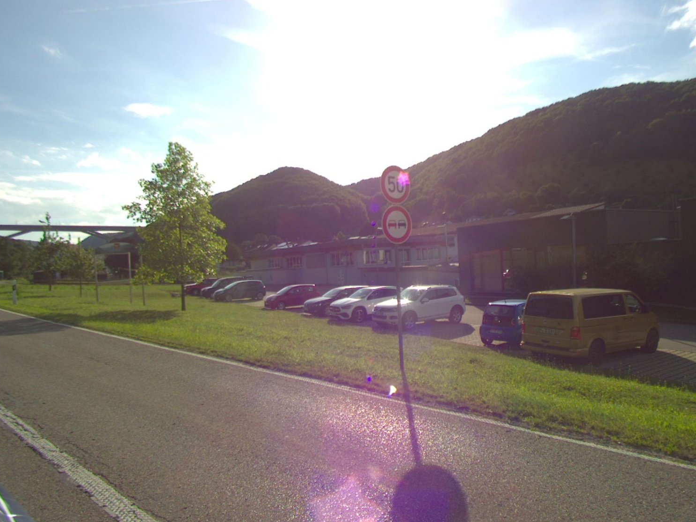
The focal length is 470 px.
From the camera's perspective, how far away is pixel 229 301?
37.9 m

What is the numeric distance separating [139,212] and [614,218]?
2427 cm

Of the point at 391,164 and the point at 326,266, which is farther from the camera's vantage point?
the point at 326,266

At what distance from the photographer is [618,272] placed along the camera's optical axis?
21930mm

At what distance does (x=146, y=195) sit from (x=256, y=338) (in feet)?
41.6

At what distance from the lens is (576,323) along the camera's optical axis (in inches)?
460

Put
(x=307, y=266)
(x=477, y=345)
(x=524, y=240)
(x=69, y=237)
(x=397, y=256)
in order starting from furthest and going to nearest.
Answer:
1. (x=307, y=266)
2. (x=397, y=256)
3. (x=69, y=237)
4. (x=524, y=240)
5. (x=477, y=345)

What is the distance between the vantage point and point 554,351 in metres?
12.1

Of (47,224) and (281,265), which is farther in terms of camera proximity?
(281,265)

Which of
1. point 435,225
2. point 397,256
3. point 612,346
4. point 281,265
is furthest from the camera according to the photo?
point 281,265

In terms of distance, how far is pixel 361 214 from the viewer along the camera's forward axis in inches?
289

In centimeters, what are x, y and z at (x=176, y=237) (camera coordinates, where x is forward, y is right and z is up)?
(2287, -825, 109)

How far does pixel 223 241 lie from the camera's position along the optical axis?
2346 centimetres

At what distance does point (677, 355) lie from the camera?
13.0 meters

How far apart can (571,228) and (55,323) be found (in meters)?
24.7

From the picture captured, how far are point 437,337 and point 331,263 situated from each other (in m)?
38.1

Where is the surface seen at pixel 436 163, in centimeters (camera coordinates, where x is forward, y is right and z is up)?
(699, 134, 144)

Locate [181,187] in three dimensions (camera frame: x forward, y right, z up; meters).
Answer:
(22.86, -7.97, 3.42)

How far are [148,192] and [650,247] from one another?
79.7ft

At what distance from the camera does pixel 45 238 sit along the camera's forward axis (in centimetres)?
4457

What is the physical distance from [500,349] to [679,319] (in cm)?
991

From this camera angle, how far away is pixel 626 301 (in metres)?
13.0

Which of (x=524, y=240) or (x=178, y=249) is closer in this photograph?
(x=178, y=249)
